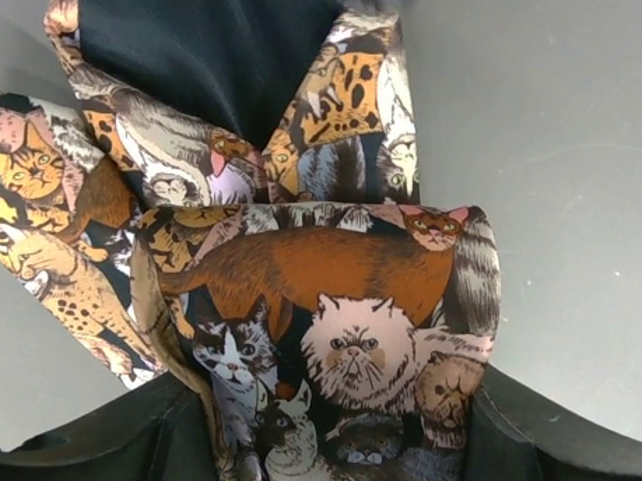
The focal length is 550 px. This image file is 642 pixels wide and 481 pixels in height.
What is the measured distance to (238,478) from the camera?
0.350 ft

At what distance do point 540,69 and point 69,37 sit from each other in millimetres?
102

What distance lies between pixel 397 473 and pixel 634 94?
98 mm

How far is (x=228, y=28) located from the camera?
0.384 ft

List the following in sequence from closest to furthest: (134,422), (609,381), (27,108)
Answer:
(134,422), (27,108), (609,381)

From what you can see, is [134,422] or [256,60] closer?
[134,422]

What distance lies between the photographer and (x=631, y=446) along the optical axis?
0.217 feet

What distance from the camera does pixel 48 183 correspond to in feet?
0.399

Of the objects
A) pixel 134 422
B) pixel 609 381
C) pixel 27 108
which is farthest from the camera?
pixel 609 381

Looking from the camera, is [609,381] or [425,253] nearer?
[425,253]

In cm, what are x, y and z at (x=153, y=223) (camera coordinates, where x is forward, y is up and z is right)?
(9.7, 0.3, -2.9)

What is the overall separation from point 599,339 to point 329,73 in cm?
9.8

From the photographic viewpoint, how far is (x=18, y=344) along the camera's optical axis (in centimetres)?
16.0

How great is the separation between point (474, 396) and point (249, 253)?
0.046 metres

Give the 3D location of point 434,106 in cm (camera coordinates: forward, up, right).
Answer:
(12.8, 3.1, 2.6)

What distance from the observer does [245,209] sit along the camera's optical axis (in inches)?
3.87

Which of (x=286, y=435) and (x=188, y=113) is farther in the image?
(x=188, y=113)

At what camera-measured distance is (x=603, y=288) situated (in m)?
0.137

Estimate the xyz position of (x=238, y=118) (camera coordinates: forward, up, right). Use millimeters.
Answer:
(122, 27, -18)

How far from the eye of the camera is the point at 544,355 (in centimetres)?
14.4

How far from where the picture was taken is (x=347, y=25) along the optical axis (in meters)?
0.112

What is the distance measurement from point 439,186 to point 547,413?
64 mm
